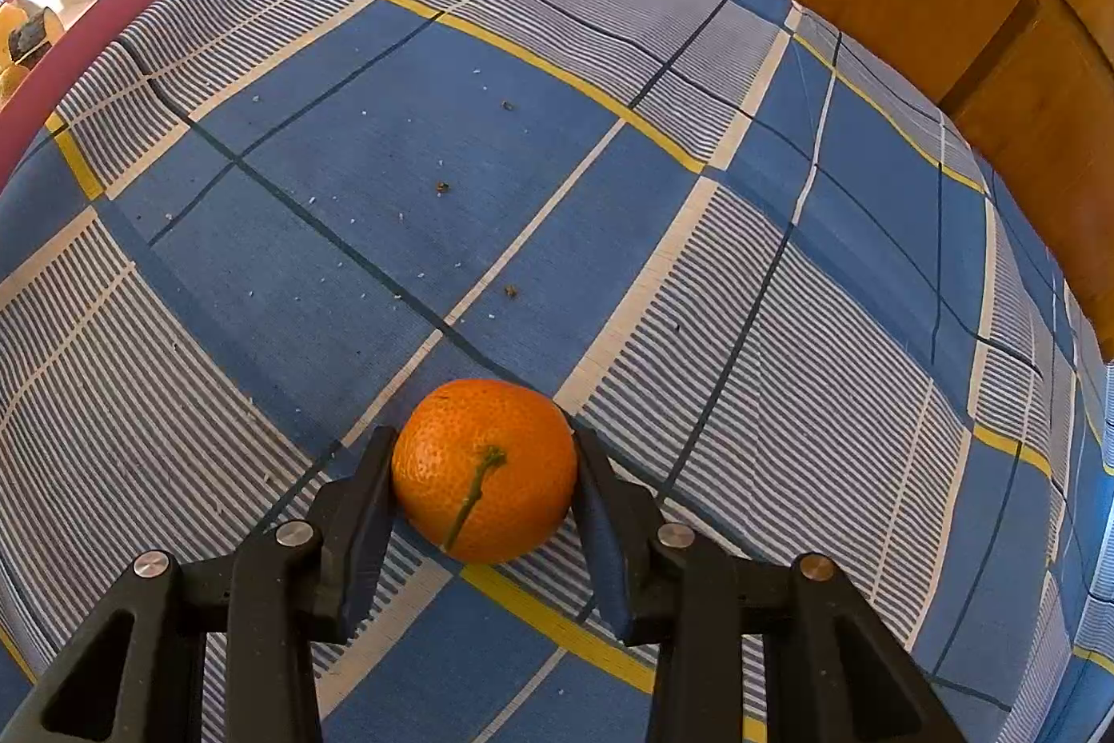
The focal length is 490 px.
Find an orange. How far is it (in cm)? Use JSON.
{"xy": [483, 460], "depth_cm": 9.2}
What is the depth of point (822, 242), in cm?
16.0
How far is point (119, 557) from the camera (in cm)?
9.8
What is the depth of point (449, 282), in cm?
14.2
